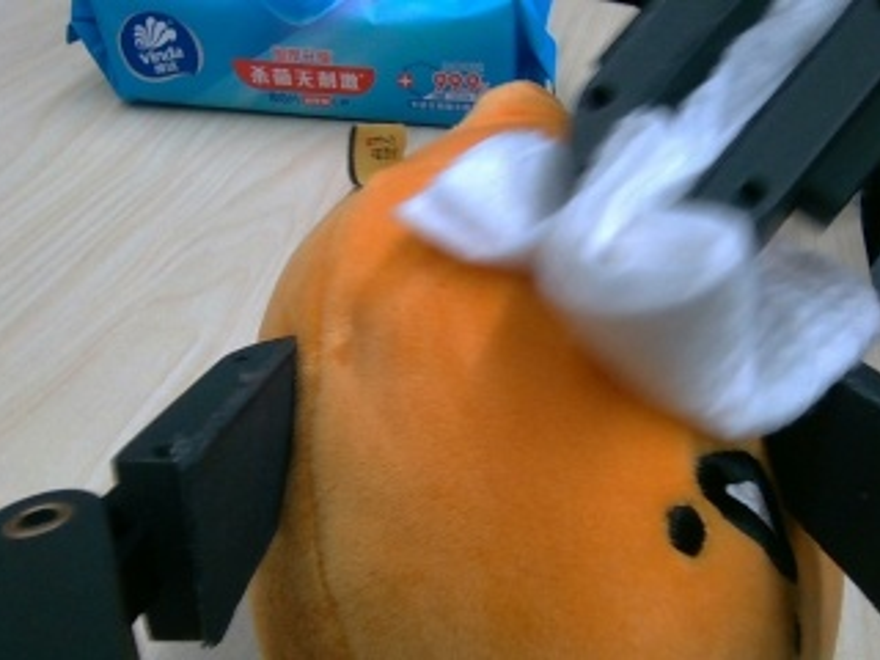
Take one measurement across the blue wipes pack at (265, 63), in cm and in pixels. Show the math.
Actual size ~ 20.5 cm
Endpoints: (97, 63), (554, 63)
Size in pixels = 554 - 97 = 457 px
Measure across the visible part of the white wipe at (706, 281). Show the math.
Actual size ~ 4.2 cm
Endpoints: (627, 115), (777, 428)
Size in pixels = sqrt((777 - 627)**2 + (428 - 115)**2) = 347 px
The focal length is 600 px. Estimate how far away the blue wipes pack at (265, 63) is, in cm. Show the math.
Depth = focal length * actual size / size in pixels = 600 * 20.5 / 457 = 26.9 cm
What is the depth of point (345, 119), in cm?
28.2
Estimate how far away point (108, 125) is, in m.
0.273
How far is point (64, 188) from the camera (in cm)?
24.2
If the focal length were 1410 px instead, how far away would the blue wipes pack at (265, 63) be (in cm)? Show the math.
Depth = focal length * actual size / size in pixels = 1410 * 20.5 / 457 = 63.2 cm
